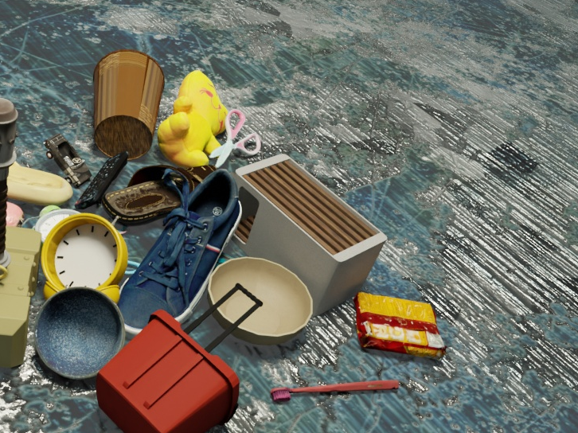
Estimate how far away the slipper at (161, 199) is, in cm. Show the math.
Edge pixels: (123, 225), (207, 165)
Real span across the line of sight ≈ 16.7 cm
Apparent span = √((207 - 123)² + (225 - 165)²) = 103 px
Focal length ≈ 730 px
Depth = focal length × real span / apparent span = 730 × 16.7 / 103 = 118.4 cm
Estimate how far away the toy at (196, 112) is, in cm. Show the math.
Edge pixels: (211, 80), (169, 161)
Real span across the line of sight ≈ 16.4 cm
Apparent span = √((211 - 169)² + (161 - 80)²) = 91 px
Depth = focal length × real span / apparent span = 730 × 16.4 / 91 = 131.6 cm
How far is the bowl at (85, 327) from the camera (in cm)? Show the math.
Edge pixels: (80, 286), (80, 379)
Real span across the line of sight ≈ 11.8 cm
Apparent span = 379 - 286 = 93 px
Depth = focal length × real span / apparent span = 730 × 11.8 / 93 = 92.6 cm
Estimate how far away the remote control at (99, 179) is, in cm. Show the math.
Edge pixels: (122, 151), (82, 209)
Real span across the line of sight ≈ 11.6 cm
Apparent span = √((122 - 82)² + (209 - 151)²) = 70 px
Depth = focal length × real span / apparent span = 730 × 11.6 / 70 = 121.0 cm
